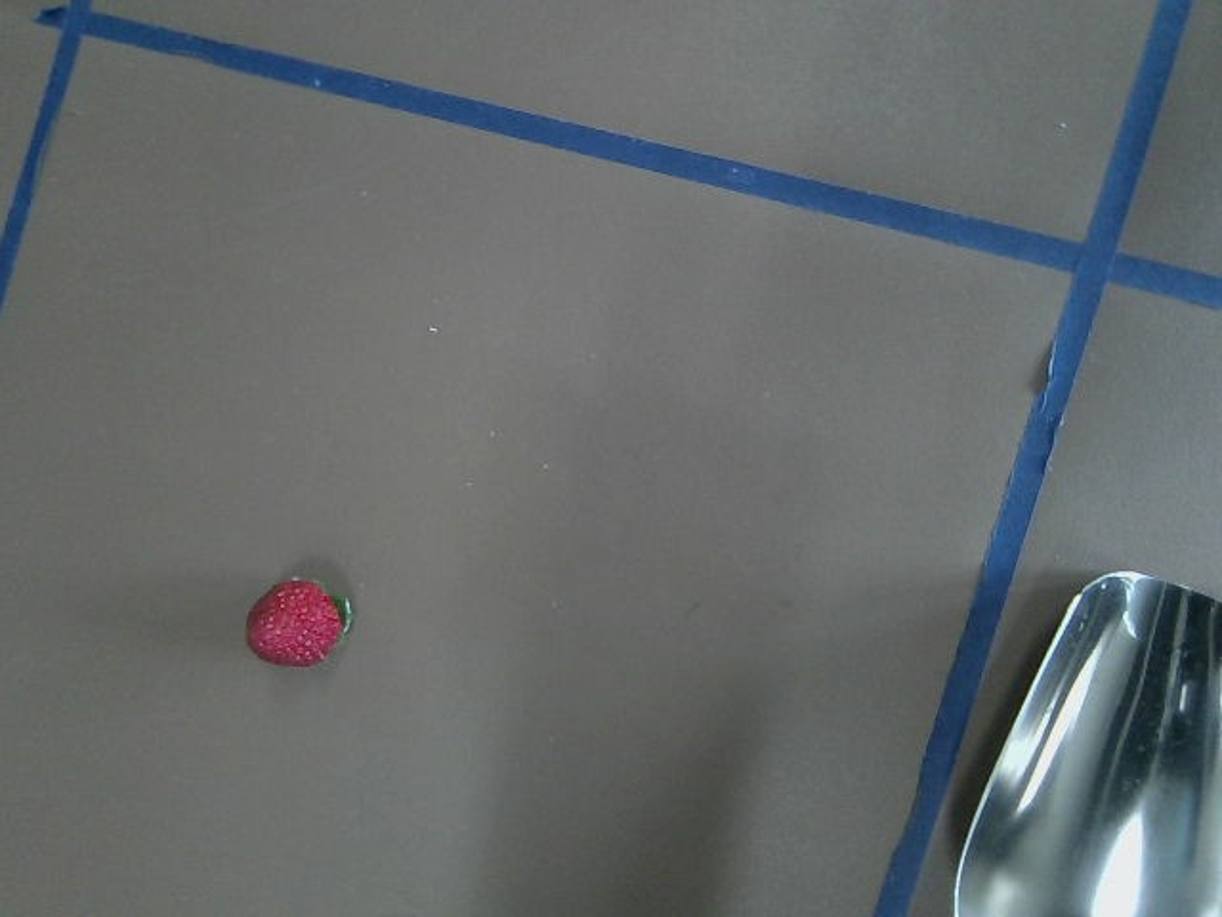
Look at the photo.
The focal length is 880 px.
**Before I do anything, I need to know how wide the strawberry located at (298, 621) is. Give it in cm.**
3.1 centimetres

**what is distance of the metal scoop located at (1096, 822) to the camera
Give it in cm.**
26.8 centimetres

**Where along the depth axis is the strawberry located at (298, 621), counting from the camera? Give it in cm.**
30.9 centimetres

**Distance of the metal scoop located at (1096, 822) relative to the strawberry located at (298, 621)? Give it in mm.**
266 millimetres

